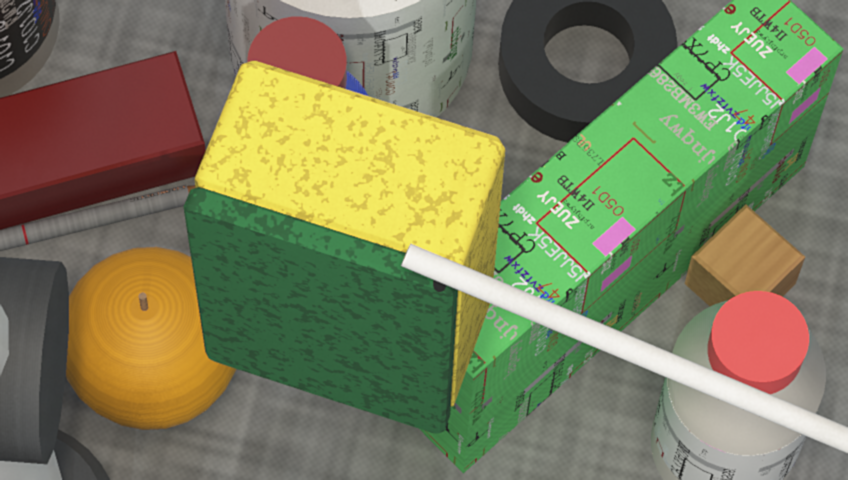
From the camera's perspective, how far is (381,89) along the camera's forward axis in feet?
3.355

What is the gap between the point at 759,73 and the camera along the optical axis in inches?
38.56

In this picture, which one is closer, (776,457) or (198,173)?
(198,173)

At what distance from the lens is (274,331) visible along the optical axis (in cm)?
72.0

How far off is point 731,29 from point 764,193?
89 millimetres

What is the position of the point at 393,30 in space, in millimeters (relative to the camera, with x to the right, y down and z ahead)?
(-10, -68, 984)

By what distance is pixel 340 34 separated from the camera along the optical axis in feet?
3.220

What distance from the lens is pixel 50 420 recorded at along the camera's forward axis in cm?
83.7

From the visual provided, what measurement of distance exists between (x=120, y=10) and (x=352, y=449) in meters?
0.185

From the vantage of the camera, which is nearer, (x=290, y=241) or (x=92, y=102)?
(x=290, y=241)

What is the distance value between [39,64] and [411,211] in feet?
1.423

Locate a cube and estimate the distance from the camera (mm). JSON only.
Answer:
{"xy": [743, 261], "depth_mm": 1028}

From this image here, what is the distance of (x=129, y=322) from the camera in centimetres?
98.5

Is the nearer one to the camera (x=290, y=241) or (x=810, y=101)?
(x=290, y=241)

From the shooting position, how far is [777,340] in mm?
937

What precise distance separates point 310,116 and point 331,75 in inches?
9.56

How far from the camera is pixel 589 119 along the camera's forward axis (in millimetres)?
1056

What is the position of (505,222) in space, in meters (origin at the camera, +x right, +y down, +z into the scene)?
(0.026, -0.005, 0.958)
